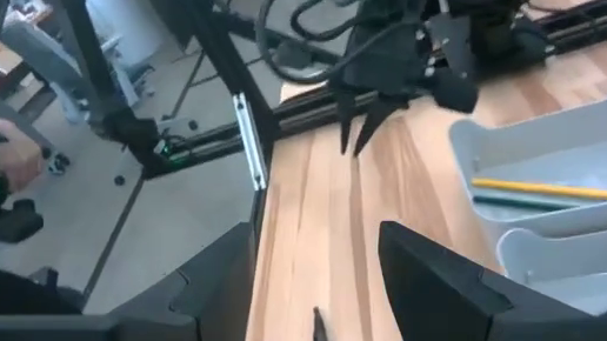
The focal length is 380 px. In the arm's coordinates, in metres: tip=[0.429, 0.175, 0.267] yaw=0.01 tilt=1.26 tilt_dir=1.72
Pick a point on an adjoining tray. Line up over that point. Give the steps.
Adjoining tray: at (586, 145)
Where the gripper would land: below the picture
Offset right in the picture ≈ 0.230 m
Offset up in the picture ≈ 0.255 m
Picture right, in the arm's axes = (cos(yaw), sin(yaw)) = (cos(0.01), sin(0.01)) = (1.000, 0.010)
Picture up, in the arm's axes = (-sin(yaw), cos(yaw)) = (-0.010, 1.000)
Move = offset right × picture right + offset up × picture up = 0.230 × (1.000, 0.010) + 0.255 × (-0.010, 1.000) = (0.227, 0.257) m
Goal = tip + move = (0.429, 0.175) + (0.227, 0.257) = (0.656, 0.432) m
Distance to move = √(0.227² + 0.257²) = 0.343 m
Lined up before moving (within 0.02 m)? 0.343 ≥ 0.02, so no
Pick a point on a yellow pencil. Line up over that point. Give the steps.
Yellow pencil: at (533, 188)
Where the gripper would land: below the picture
Offset right in the picture ≈ 0.158 m
Offset up in the picture ≈ 0.214 m
Picture right, in the arm's axes = (cos(yaw), sin(yaw)) = (cos(0.01), sin(0.01)) = (1.000, 0.010)
Picture up, in the arm's axes = (-sin(yaw), cos(yaw)) = (-0.010, 1.000)
Move = offset right × picture right + offset up × picture up = 0.158 × (1.000, 0.010) + 0.214 × (-0.010, 1.000) = (0.156, 0.216) m
Goal = tip + move = (0.429, 0.175) + (0.156, 0.216) = (0.585, 0.391) m
Distance to move = √(0.156² + 0.216²) = 0.266 m
Lined up before moving (within 0.02 m)? 0.266 ≥ 0.02, so no
